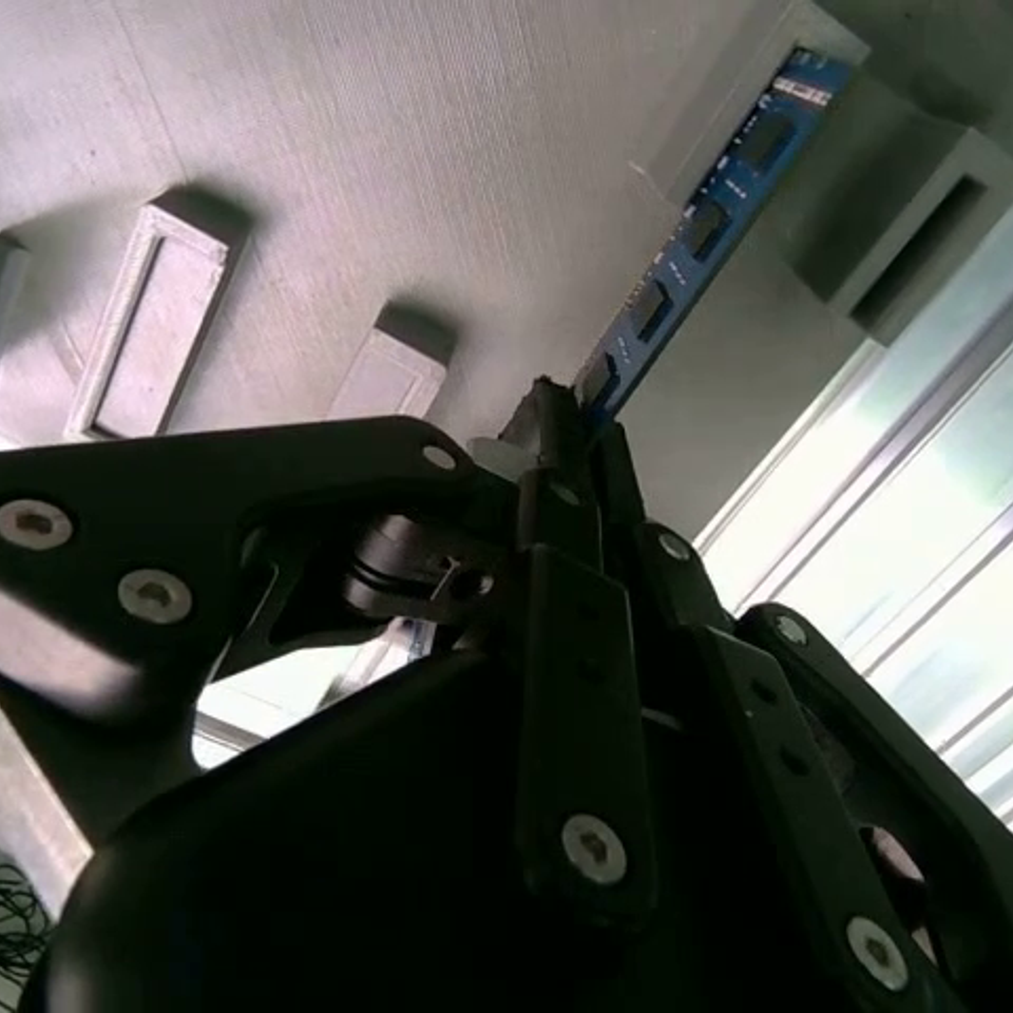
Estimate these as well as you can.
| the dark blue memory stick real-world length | 6.7 cm |
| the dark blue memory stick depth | 13.0 cm |
